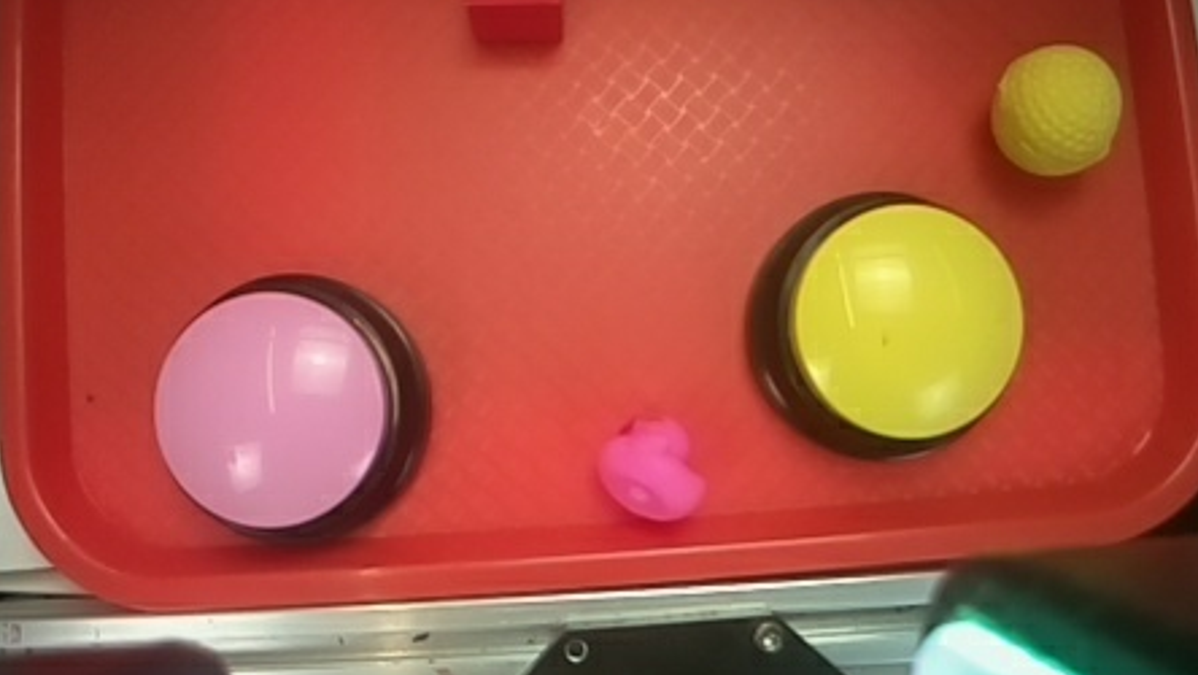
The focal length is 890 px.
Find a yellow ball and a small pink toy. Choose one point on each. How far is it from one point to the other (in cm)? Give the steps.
Yellow ball: at (1056, 109), depth: about 26.4 cm
Small pink toy: at (651, 471), depth: about 27.2 cm
Offset in the image plane: about 16.5 cm
Depth offset = 27.2 - 26.4 = 0.8 cm
Distance = sqrt(offset in the image plane^2 + depth offset^2) = sqrt(16.5^2 + 0.8^2) = 16.5 cm
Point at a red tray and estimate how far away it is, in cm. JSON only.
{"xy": [106, 68], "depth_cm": 29.6}
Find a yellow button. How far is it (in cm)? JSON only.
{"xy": [889, 325], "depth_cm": 26.0}
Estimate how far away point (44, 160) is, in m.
0.29
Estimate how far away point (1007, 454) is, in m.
0.29
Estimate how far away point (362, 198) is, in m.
0.29
